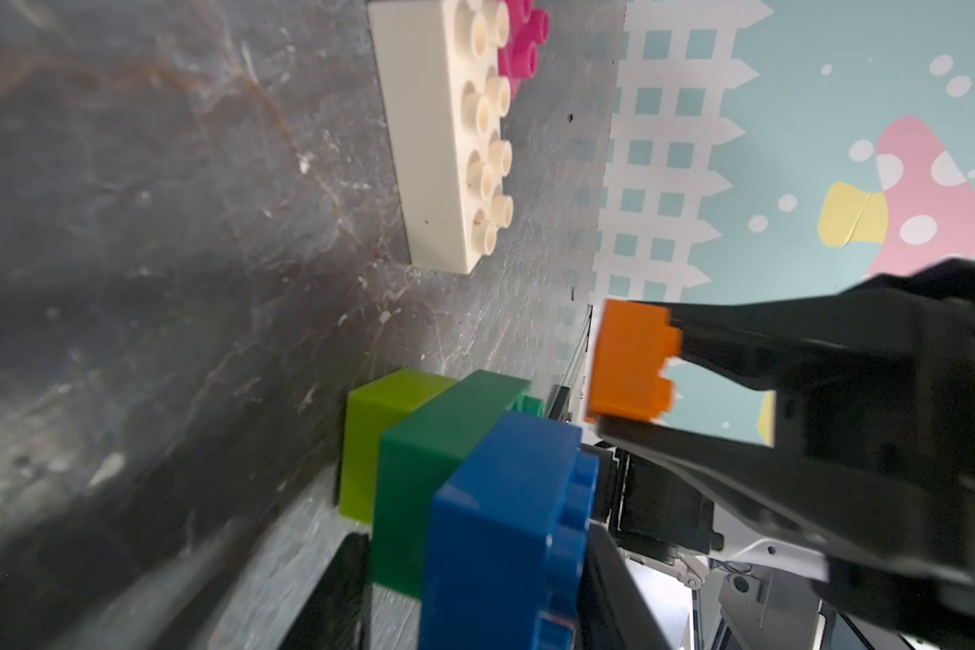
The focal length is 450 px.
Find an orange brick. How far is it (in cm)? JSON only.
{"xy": [640, 341], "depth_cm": 15.0}
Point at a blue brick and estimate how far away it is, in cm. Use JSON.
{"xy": [511, 508], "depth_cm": 8.3}
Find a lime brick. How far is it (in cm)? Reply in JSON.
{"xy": [383, 402], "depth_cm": 11.2}
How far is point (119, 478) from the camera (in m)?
0.07
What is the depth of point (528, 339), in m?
0.31
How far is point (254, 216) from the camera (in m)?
0.08
